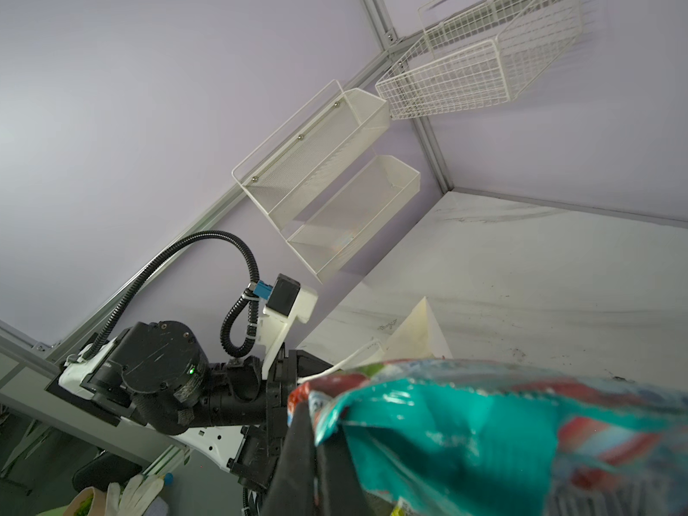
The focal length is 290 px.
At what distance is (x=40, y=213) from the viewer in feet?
1.583

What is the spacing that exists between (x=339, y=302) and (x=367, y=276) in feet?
0.359

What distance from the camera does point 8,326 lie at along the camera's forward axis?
19.89 inches

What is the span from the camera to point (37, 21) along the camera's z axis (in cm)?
41.3

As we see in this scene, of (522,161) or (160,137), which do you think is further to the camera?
(522,161)

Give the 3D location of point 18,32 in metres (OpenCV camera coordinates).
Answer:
(-0.532, -0.346, 0.405)

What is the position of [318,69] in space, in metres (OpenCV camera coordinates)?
(-0.061, -0.406, 0.649)

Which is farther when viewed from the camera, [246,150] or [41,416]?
[41,416]

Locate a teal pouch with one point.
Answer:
[485, 437]

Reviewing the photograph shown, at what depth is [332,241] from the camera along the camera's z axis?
29.96 inches

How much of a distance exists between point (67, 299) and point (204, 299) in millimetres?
269

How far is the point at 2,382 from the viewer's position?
26.75 inches

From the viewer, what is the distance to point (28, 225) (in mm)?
479

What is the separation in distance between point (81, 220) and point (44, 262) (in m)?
0.105

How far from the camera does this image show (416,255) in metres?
0.794

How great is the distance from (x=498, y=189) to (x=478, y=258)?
22.9 cm

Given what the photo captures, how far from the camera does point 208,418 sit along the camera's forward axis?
0.272 m

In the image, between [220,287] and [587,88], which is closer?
[587,88]
